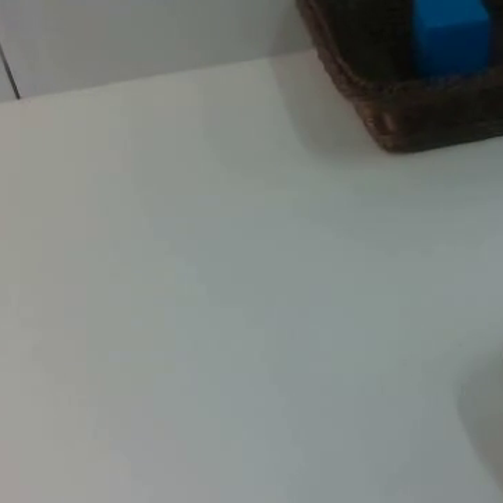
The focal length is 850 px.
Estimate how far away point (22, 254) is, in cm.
60.0
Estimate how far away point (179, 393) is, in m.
0.513
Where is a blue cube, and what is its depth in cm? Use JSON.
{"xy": [450, 22], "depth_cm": 63.9}
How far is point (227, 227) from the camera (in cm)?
61.0
